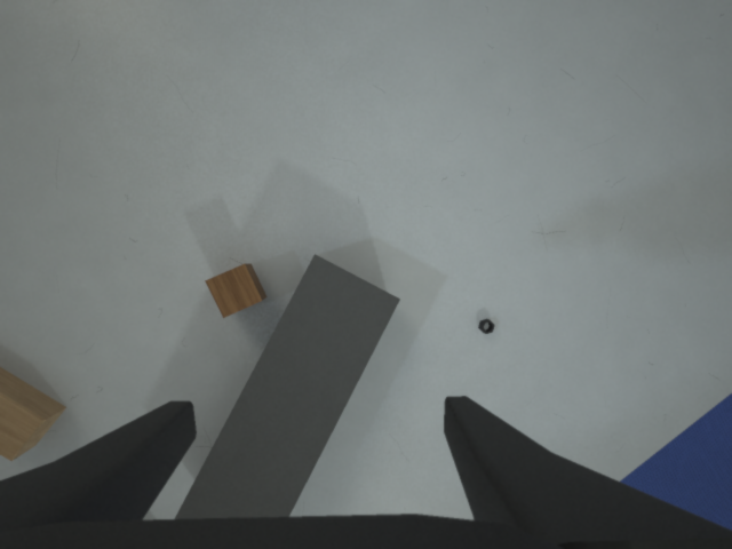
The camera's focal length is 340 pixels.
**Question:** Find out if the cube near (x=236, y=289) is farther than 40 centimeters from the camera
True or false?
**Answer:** False

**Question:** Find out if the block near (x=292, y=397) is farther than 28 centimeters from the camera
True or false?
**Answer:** False

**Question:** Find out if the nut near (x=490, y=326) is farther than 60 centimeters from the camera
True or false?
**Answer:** False

